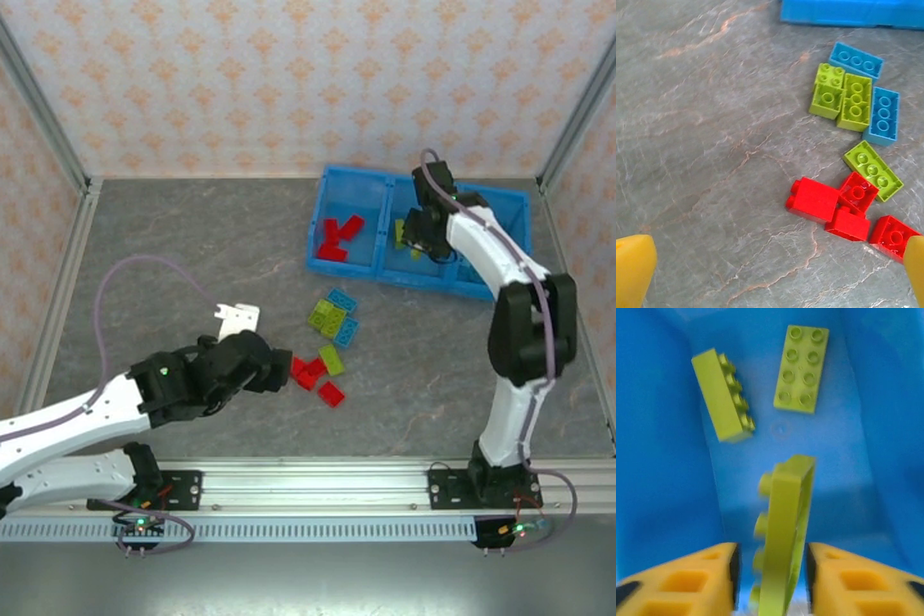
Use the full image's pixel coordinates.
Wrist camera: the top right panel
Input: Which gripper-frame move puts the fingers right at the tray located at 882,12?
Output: Right 0.128 metres; up 0.095 metres; forward 0.293 metres
